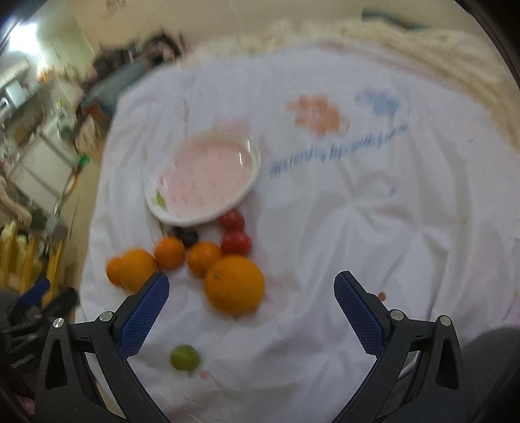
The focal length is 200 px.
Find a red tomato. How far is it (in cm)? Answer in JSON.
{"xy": [235, 241], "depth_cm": 23.8}
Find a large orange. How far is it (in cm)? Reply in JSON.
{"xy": [233, 282], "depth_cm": 18.7}
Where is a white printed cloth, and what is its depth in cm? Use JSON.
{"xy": [389, 178], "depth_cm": 23.4}
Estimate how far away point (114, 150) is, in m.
0.43
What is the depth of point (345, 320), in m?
0.17
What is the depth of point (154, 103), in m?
0.52
